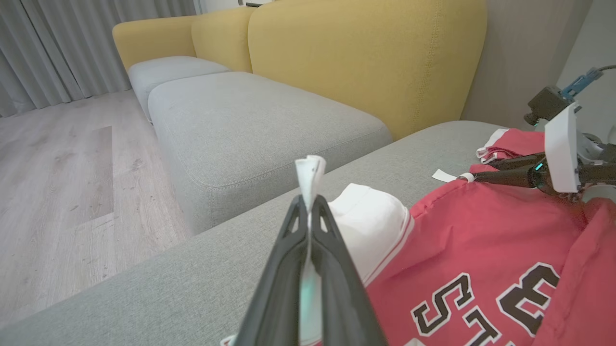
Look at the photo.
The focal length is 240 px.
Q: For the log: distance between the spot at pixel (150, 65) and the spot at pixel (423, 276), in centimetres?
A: 218.1 centimetres
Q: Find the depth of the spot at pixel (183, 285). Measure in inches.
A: 9.4 inches
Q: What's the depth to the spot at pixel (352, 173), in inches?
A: 15.7 inches
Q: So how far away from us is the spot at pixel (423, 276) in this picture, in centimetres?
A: 21.1 centimetres
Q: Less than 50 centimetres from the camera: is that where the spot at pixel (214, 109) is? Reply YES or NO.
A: NO
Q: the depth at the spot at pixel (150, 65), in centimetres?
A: 170.2 centimetres
